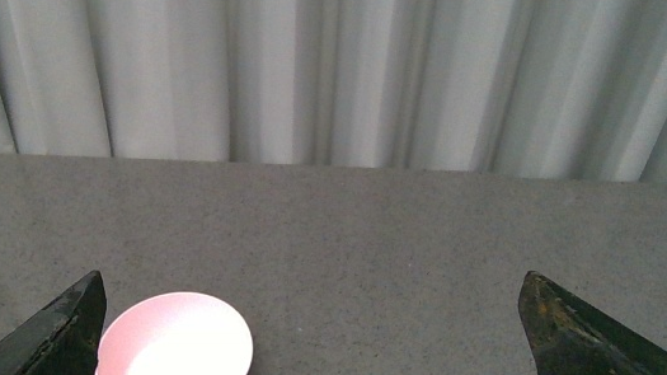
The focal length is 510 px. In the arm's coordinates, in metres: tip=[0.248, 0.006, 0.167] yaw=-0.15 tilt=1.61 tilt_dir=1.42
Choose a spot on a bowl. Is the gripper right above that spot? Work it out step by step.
Bowl: pixel (173, 364)
Spot straight below the gripper: below the image
Offset right in the image ≈ -0.089 m
Offset up in the image ≈ 0.230 m
Image right, in the arm's axes = (cos(yaw), sin(yaw)) = (cos(-0.15), sin(-0.15)) = (0.989, -0.149)
Image up, in the arm's axes = (-sin(yaw), cos(yaw)) = (0.149, 0.989)
Move = offset right × image right + offset up × image up = -0.089 × (0.989, -0.149) + 0.230 × (0.149, 0.989) = (-0.054, 0.241) m
Goal = tip + move = (0.248, 0.006) + (-0.054, 0.241) = (0.194, 0.247) m
Length of the move = √((-0.054)² + 0.241²) = 0.247 m
Lined up (within 0.02 m)? 0.247 ≥ 0.02, so no
